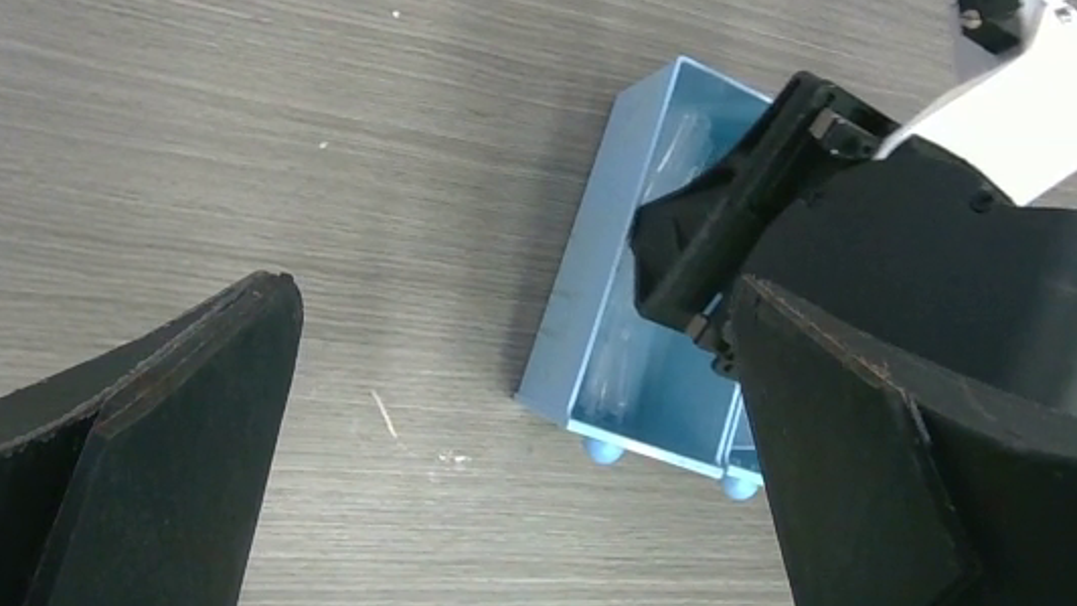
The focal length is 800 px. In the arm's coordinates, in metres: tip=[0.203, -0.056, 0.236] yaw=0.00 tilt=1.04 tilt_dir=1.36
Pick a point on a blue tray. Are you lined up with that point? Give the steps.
Blue tray: at (614, 377)
Going straight down, the gripper lands at: (349, 293)
Offset right in the image ≈ 0.126 m
Offset up in the image ≈ -0.040 m
Image right, in the arm's axes = (cos(yaw), sin(yaw)) = (cos(0.00), sin(0.00)) = (1.000, 0.000)
Image up, in the arm's axes = (-sin(yaw), cos(yaw)) = (0.000, 1.000)
Move = offset right · image right + offset up · image up = 0.126 · (1.000, 0.000) + (-0.040) · (0.000, 1.000) = (0.126, -0.040) m
New position = tip + move = (0.203, -0.056) + (0.126, -0.040) = (0.329, -0.096) m
Length of the move = √(0.126² + (-0.040)²) = 0.132 m
Lined up (within 0.02 m)? 0.132 ≥ 0.02, so no
